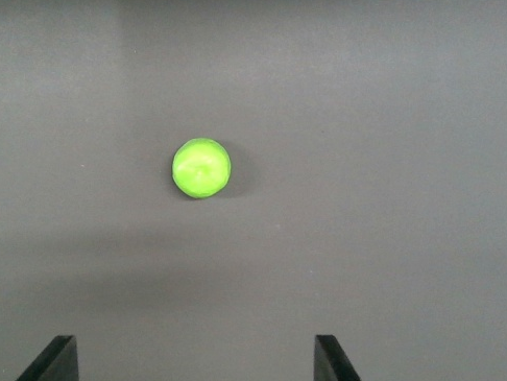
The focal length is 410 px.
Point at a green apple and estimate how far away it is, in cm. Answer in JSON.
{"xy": [202, 169], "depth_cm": 51.0}
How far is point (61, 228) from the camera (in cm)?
60.4
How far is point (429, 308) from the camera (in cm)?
61.9
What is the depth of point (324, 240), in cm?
59.8
